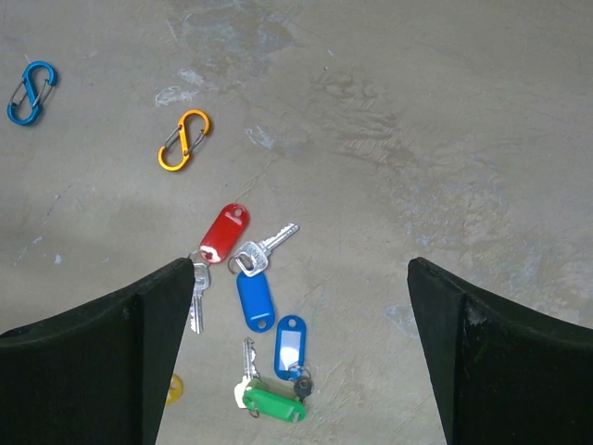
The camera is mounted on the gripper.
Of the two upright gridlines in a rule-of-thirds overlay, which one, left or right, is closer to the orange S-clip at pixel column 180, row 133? Left
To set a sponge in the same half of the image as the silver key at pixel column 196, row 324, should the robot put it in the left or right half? Left
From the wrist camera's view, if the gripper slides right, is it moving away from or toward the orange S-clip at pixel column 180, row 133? Away from
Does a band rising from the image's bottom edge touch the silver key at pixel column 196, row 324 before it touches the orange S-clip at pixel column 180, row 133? Yes
